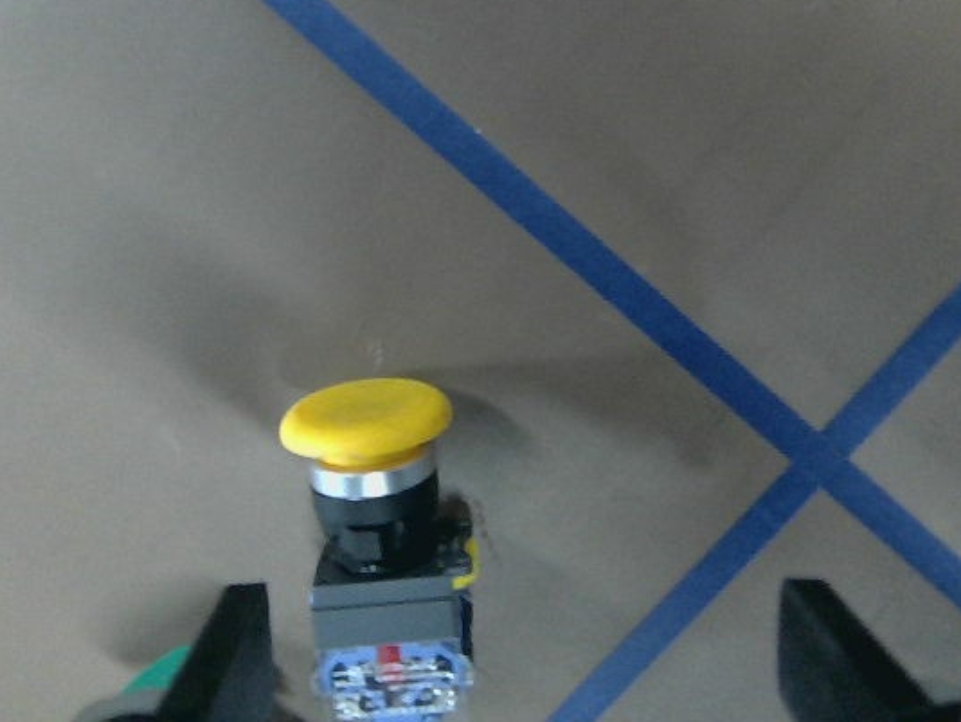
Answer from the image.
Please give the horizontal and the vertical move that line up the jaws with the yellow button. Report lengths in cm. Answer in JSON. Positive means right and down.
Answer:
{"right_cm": -3.6, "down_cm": -2.3}
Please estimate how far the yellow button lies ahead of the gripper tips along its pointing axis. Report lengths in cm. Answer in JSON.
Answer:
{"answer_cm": 3.5}
